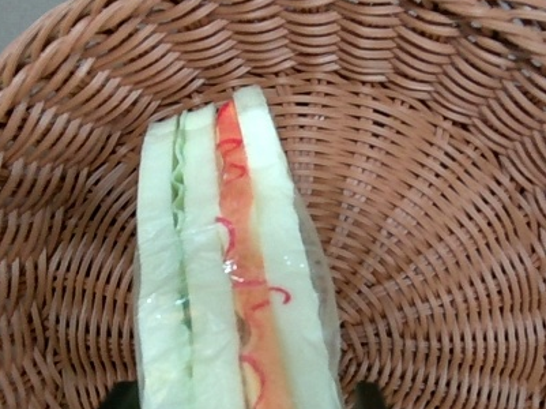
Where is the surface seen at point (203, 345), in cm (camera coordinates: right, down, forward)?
(-1.7, 3.6, 13.2)

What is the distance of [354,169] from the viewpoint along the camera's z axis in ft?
0.695

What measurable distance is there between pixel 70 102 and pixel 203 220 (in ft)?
0.233

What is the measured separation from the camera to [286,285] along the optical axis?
14.1cm

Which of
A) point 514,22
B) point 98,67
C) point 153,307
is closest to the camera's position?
point 153,307

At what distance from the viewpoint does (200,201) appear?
0.165 meters

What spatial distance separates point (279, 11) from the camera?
18.1cm

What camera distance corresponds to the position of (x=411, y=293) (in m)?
0.218

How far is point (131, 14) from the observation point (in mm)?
171

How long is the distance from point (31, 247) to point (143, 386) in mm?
110

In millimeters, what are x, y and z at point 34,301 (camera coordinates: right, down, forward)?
(-102, 42, 226)

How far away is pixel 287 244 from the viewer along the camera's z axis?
0.488 ft

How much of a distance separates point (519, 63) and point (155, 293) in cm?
13.6

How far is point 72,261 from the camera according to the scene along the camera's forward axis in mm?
224

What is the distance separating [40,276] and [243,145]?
0.112 meters

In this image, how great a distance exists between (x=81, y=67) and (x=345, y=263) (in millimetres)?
124

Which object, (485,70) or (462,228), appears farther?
(462,228)

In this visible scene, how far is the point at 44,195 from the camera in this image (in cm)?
20.9

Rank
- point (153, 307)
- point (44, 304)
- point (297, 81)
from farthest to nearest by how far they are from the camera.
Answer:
point (44, 304), point (297, 81), point (153, 307)

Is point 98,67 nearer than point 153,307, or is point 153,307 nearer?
point 153,307

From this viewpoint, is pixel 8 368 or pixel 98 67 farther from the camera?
pixel 8 368

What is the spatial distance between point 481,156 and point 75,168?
16.2 centimetres

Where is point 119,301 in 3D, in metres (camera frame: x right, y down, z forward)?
(-0.065, 0.041, 0.223)
